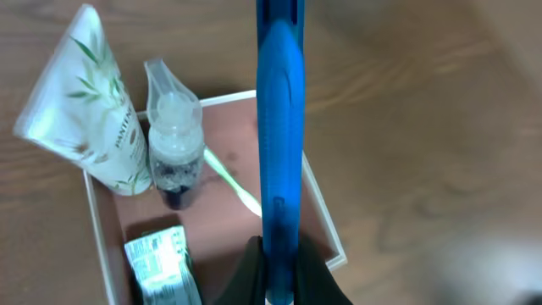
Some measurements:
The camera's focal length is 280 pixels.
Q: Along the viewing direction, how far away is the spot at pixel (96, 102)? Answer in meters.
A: 0.159
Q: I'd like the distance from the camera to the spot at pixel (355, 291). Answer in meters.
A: 0.341
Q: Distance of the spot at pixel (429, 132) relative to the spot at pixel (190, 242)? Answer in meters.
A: 0.420
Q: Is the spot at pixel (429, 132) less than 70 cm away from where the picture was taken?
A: yes
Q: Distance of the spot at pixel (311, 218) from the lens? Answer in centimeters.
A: 29.4
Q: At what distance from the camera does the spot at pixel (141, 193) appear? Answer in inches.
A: 12.2
